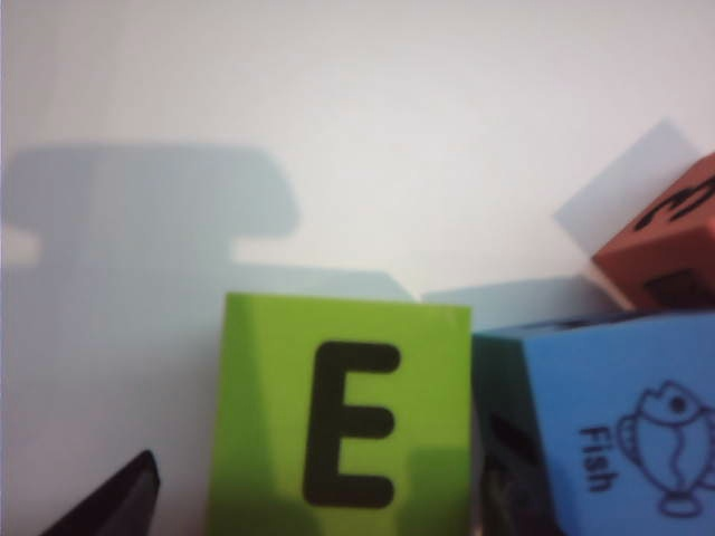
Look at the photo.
[request] Shifting my gaze from the green block at (343, 421) to the red-orange block at (659, 259) in this shot, do my eyes move left or right?
[reply] Right.
[request] If the gripper must move away from the blue block at (597, 413), should it shift right or left in this view?
[reply] Left.
[request] Viewed upside down, would the blue block at (597, 413) look lower in the photo than the red-orange block at (659, 259)?
[reply] No.
[request] Which one, the blue block at (597, 413) or the green block at (343, 421), is not the leftmost of the two?
[reply] The blue block.
[request] Imagine wiping the image blank with a sideways stroke beginning at the left border. Does the red-orange block at (659, 259) vanish ahead of the centre point?
[reply] No.
